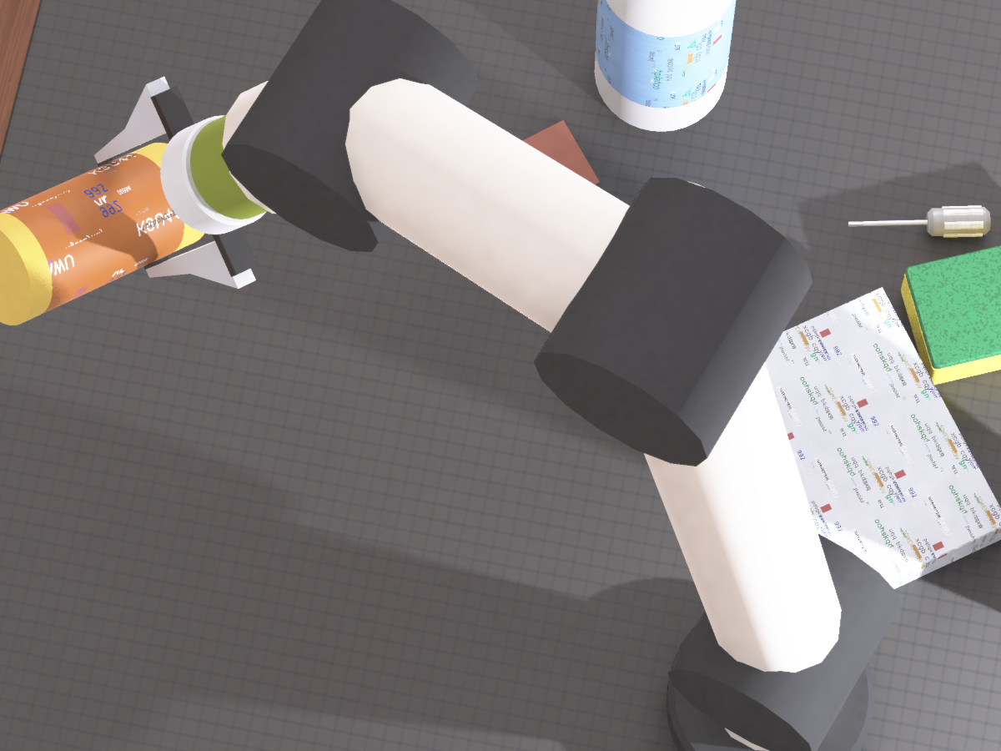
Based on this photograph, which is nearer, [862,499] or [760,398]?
[760,398]

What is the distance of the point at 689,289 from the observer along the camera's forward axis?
1940 mm

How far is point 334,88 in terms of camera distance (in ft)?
6.932

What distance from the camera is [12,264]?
2273mm

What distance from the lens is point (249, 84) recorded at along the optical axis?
8.748ft

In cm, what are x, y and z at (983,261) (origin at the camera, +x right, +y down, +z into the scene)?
(31.2, -7.3, 258.3)

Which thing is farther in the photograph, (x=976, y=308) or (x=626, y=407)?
(x=976, y=308)

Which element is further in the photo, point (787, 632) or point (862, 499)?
point (862, 499)

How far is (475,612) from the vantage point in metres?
2.548

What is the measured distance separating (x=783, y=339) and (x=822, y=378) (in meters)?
0.036

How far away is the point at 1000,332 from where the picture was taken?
256.7 cm

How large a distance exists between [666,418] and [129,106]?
0.815 metres

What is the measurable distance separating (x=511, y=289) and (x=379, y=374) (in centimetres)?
58.4

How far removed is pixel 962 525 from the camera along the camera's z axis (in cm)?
253.2

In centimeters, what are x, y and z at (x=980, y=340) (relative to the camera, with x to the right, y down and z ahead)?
(30.8, -2.3, 256.6)

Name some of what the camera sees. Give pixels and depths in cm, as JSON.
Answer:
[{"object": "box", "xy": [878, 443], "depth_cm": 255.0}]

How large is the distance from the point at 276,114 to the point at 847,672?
50.2 cm

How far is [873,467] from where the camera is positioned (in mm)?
2545
